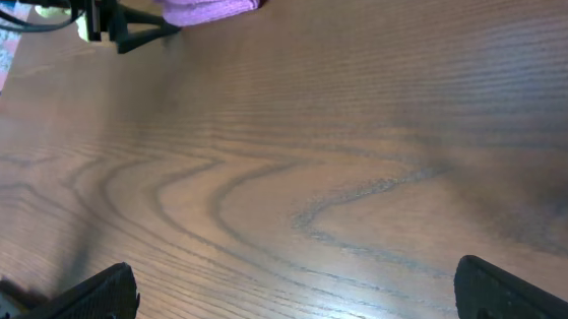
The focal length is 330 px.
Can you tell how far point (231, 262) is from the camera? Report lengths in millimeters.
273
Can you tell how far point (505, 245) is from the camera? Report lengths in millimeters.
172
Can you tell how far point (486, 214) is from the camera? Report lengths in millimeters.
181
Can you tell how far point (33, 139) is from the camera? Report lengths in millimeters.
604
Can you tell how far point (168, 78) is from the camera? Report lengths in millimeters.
397
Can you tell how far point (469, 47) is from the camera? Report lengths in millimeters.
209
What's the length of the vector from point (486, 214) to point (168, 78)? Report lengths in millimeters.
355
